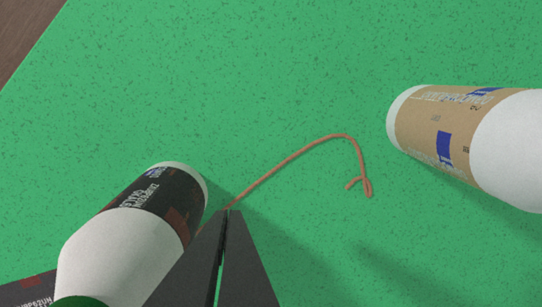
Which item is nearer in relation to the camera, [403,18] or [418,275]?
[403,18]

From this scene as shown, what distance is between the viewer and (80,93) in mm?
223

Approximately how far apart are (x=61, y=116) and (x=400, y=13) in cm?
26.8

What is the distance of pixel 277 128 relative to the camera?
23.9 centimetres

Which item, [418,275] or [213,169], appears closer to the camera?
[213,169]

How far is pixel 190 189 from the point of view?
21.0cm

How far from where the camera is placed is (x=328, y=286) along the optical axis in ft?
0.913

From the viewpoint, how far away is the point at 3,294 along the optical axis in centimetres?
25.9

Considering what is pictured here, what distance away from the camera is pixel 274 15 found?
0.218 meters

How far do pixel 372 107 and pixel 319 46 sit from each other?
0.210ft

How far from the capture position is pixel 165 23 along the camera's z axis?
21.5cm

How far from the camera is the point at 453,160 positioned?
0.165 meters

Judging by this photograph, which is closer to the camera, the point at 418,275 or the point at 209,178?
the point at 209,178

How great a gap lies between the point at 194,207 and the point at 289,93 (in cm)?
11.1

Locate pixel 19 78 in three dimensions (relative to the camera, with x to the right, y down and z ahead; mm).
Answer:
(-186, -55, 218)

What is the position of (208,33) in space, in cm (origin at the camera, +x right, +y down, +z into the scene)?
(-4.6, -8.8, 21.9)

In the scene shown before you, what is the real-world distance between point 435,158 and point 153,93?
20.1cm
